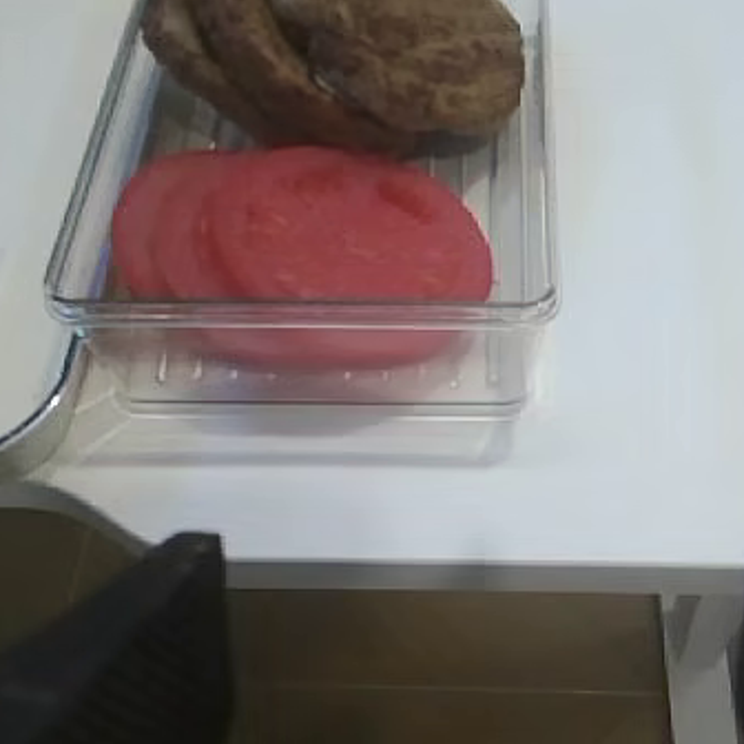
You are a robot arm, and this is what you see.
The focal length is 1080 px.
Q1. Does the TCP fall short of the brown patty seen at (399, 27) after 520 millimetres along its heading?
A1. no

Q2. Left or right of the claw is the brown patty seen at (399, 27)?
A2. left

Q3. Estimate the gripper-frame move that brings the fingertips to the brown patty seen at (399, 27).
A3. 27 millimetres to the left, then 49 millimetres up, then 262 millimetres forward

